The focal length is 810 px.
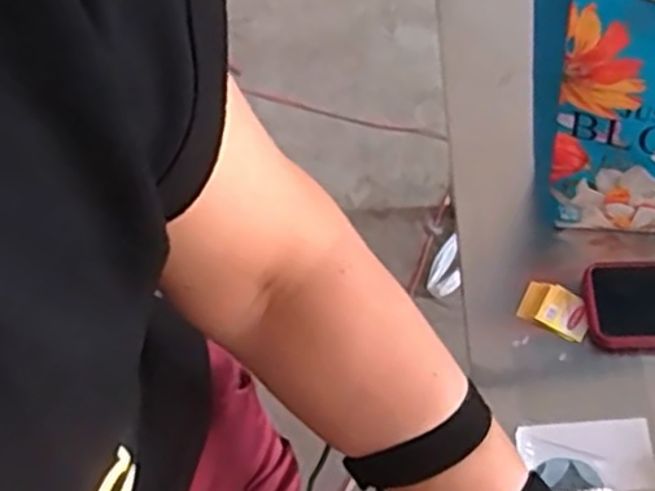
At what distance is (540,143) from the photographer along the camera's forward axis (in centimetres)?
71.7

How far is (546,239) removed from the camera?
767 mm

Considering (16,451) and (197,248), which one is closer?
(16,451)

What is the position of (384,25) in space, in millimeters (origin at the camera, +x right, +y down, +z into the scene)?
(123, -463, 1699)

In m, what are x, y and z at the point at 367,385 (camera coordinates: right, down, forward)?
(0.020, 0.065, 0.379)

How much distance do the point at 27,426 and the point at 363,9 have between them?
160.1 centimetres

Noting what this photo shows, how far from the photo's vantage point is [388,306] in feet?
1.278

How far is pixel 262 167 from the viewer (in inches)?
13.39

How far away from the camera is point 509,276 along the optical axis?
2.629 ft

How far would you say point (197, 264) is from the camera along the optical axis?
1.147 feet

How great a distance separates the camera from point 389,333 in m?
0.385

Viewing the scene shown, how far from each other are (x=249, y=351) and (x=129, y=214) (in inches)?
6.26

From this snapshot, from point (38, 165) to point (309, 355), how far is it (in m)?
0.182

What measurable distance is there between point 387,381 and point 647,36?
35.4cm

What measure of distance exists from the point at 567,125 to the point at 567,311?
160mm

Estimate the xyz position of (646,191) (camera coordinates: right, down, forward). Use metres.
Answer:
(0.277, -0.048, 0.669)

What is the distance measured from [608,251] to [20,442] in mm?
608

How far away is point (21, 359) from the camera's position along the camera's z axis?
0.758ft

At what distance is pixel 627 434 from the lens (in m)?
0.605
